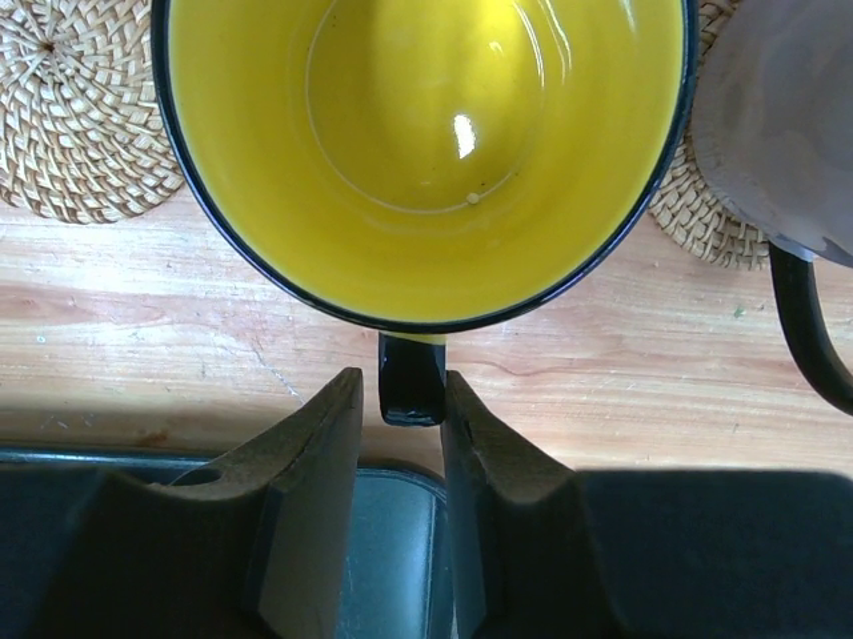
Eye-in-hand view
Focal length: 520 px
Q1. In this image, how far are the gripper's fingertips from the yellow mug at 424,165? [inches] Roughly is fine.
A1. 3 inches

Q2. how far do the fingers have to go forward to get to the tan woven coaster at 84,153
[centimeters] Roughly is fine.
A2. 7 centimeters

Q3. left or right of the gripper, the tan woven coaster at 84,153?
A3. left

